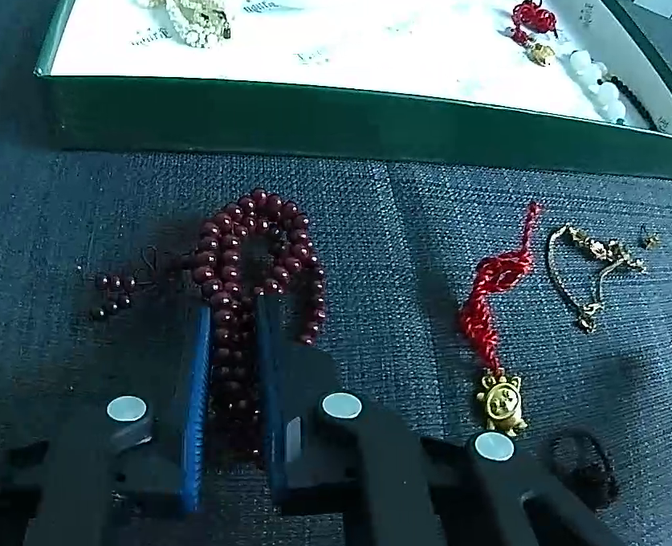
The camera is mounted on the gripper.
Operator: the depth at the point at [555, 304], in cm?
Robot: 17.6 cm
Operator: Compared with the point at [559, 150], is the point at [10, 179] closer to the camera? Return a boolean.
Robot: True
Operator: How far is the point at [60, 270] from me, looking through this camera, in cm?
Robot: 13.1 cm
